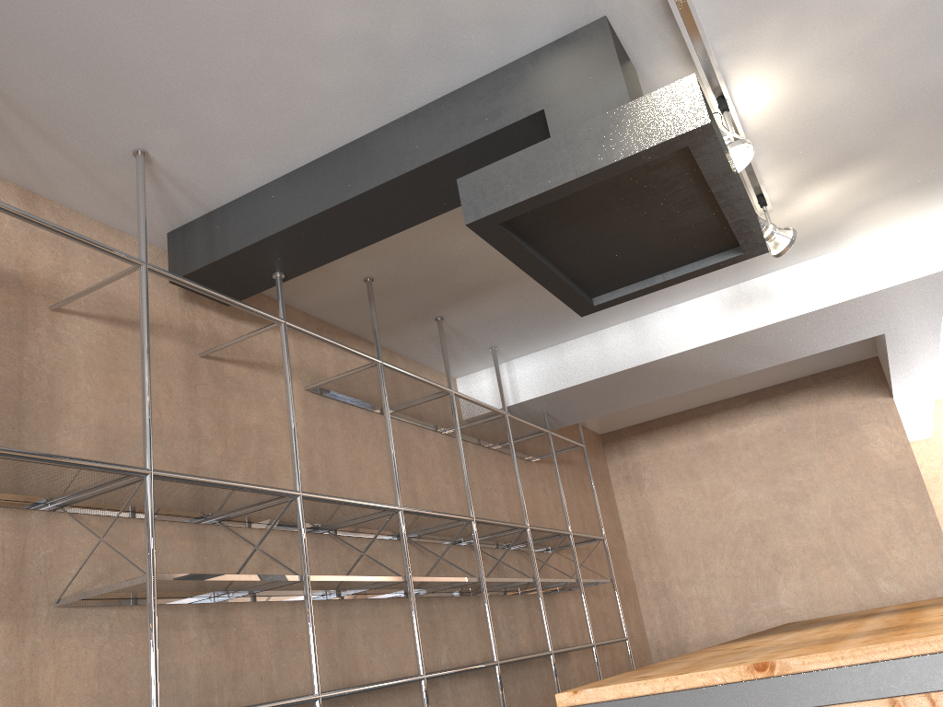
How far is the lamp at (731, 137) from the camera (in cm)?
249.6
